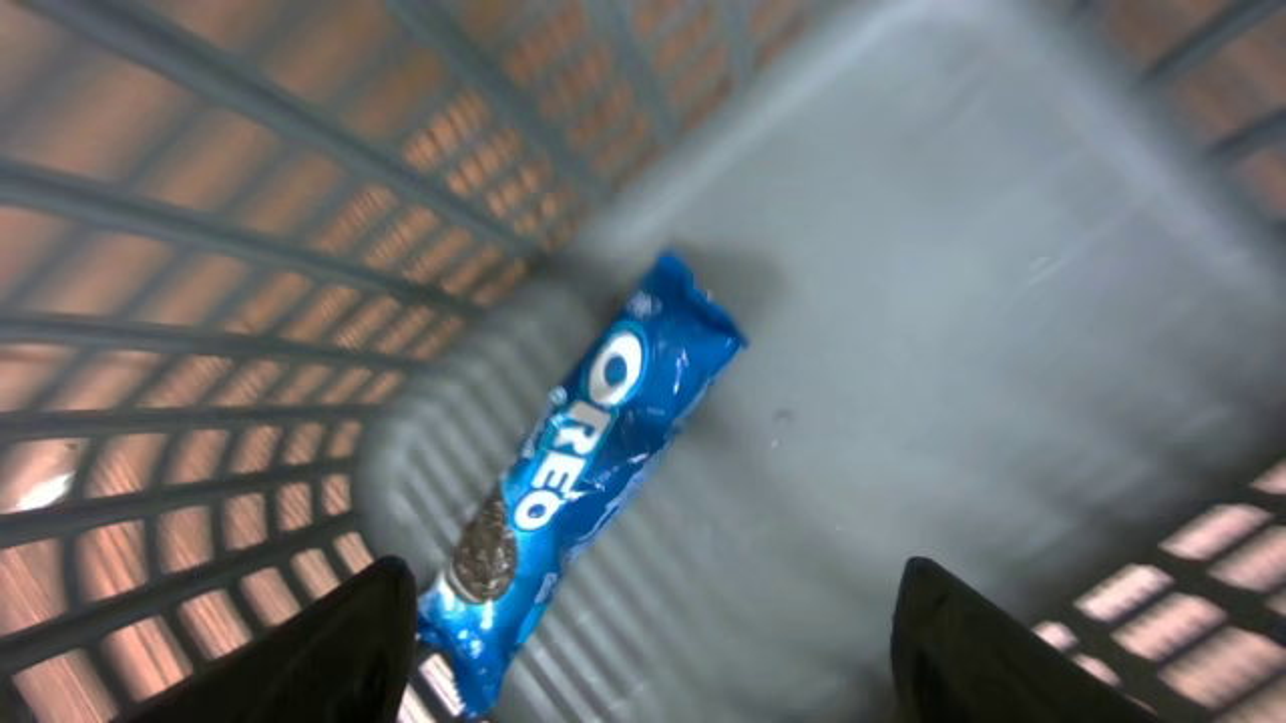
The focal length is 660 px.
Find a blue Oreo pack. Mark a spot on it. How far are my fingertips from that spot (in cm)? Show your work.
Where the fingertips would meet: pixel (639, 595), depth ≈ 9.5 cm
Blue Oreo pack: pixel (583, 462), depth ≈ 25.4 cm
Ahead = object depth - fingertip depth = 25.4 - 9.5 = 15.9 cm
Right of the fingertips ≈ -2.3 cm
Down from the fingertips ≈ 0.5 cm
Total distance = √(ahead² + right² + down²) = √(15.9² + (-2.3)² + 0.5²) = 16.1 cm
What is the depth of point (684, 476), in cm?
28.2
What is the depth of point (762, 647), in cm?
27.5
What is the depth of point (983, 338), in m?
0.258
